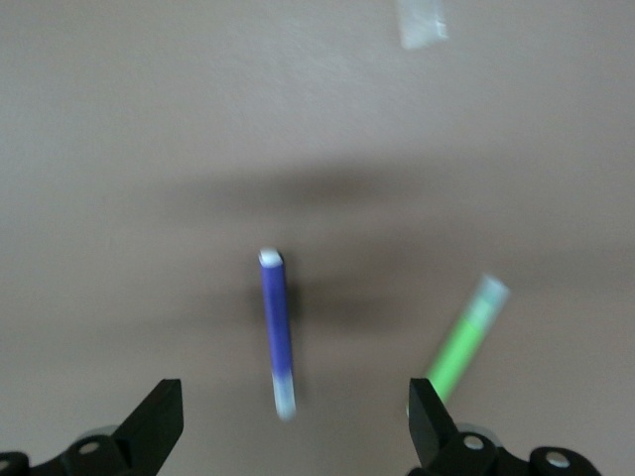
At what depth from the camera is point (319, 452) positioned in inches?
12.68

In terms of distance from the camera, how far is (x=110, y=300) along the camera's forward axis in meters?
0.28

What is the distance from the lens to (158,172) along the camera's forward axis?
0.25 meters

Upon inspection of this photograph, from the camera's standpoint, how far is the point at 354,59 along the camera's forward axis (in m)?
0.23

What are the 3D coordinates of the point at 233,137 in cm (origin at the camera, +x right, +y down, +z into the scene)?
(-5.6, -6.7, 24.5)

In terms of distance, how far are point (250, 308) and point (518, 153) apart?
210mm

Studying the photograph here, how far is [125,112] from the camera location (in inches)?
9.55

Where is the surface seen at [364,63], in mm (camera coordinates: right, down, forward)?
(26, -107, 230)

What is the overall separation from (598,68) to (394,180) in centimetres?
13.5

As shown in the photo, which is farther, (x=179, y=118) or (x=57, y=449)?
(x=57, y=449)

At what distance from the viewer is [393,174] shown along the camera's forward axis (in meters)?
0.25

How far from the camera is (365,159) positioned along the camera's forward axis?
24.7cm

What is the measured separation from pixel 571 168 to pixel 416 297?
131 mm

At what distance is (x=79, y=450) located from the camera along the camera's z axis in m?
0.10

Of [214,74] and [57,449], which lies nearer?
[214,74]

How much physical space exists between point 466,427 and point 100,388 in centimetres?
29.9

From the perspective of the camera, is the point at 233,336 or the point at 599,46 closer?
the point at 599,46

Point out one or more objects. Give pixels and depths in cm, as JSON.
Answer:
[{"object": "green pen", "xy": [465, 340], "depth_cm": 27.8}, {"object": "purple pen", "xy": [279, 332], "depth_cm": 28.1}]
